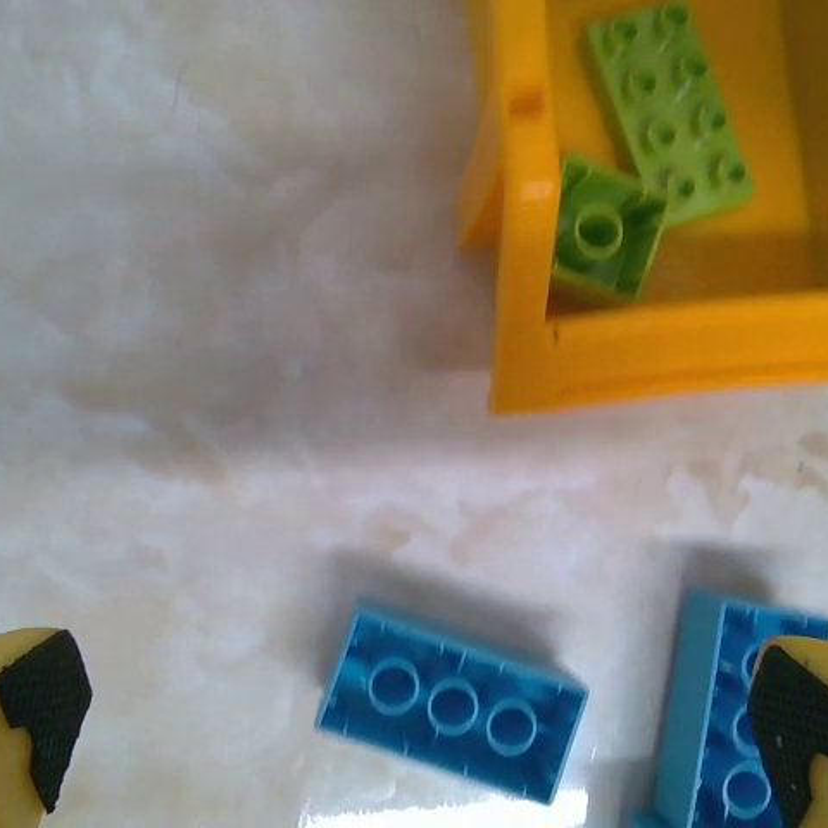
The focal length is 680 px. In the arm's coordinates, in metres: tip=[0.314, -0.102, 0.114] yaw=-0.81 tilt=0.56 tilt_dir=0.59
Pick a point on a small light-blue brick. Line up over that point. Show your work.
Small light-blue brick: at (514, 758)
Going straight down, the gripper lands at: (378, 573)
Error right in the image ~ 0.036 m
Error up in the image ~ -0.047 m
Image right, in the arm's axes = (cos(yaw), sin(yaw)) = (cos(-0.81), sin(-0.81)) = (0.689, -0.724)
Image up, in the arm's axes = (-sin(yaw), cos(yaw)) = (0.724, 0.689)
Move = error right * image right + error up * image up = 0.036 * (0.689, -0.724) + (-0.047) * (0.724, 0.689) = (-0.009, -0.058) m
New position = tip + move = (0.314, -0.102) + (-0.009, -0.058) = (0.305, -0.160) m
Length of the move = sqrt((-0.009)**2 + (-0.058)**2) = 0.059 m
Already lined up (within 0.02 m)? 0.059 >= 0.02, so no
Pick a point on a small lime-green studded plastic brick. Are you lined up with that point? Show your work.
Small lime-green studded plastic brick: at (649, 61)
Going straight down, the gripper lands at: (378, 573)
Error right in the image ~ 0.077 m
Error up in the image ~ 0.148 m
Image right, in the arm's axes = (cos(yaw), sin(yaw)) = (cos(-0.81), sin(-0.81)) = (0.689, -0.724)
Image up, in the arm's axes = (-sin(yaw), cos(yaw)) = (0.724, 0.689)
Move = error right * image right + error up * image up = 0.077 * (0.689, -0.724) + 0.148 * (0.724, 0.689) = (0.160, 0.046) m
New position = tip + move = (0.314, -0.102) + (0.160, 0.046) = (0.474, -0.056) m
Length of the move = sqrt(0.160**2 + 0.046**2) = 0.166 m
Lined up (within 0.02 m)? 0.166 >= 0.02, so no
